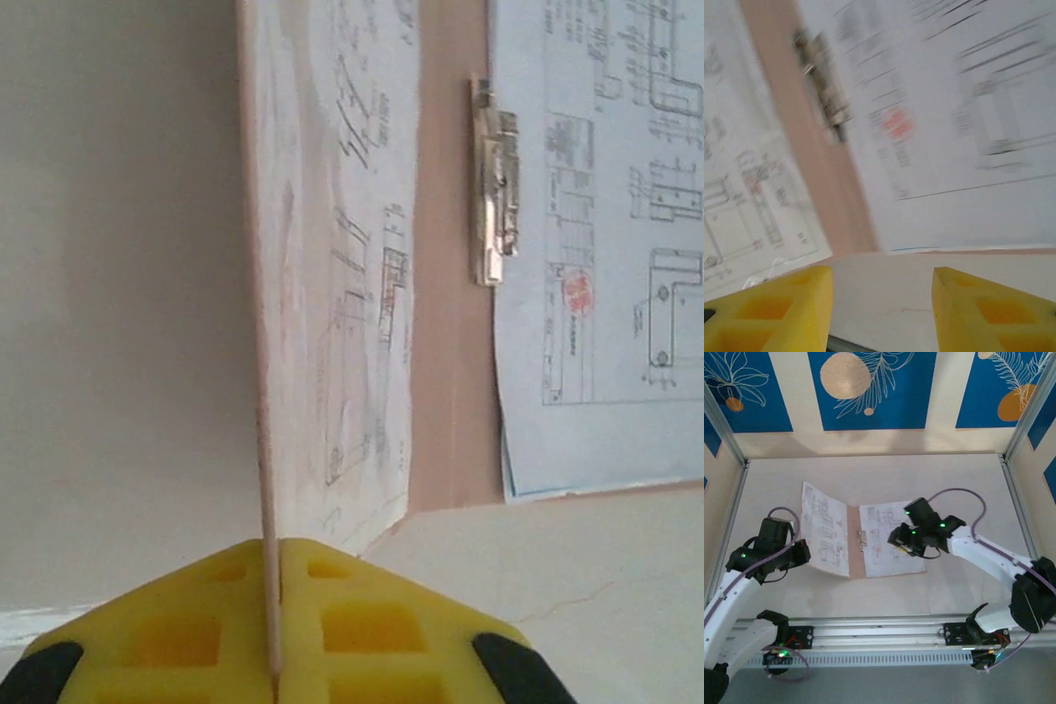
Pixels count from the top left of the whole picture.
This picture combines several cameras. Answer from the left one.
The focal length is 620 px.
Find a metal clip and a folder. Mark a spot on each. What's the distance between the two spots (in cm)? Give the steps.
Metal clip: pixel (492, 187), depth ~ 28.9 cm
Folder: pixel (458, 357), depth ~ 28.5 cm
Difference in the image plane ~ 8.2 cm
Depth difference = 28.9 - 28.5 = 0.4 cm
Total distance = sqrt(difference in the image plane**2 + depth difference**2) = sqrt(8.2**2 + 0.4**2) = 8.2 cm
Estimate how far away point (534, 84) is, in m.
0.30
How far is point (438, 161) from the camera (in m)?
0.28
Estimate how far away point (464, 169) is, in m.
0.29
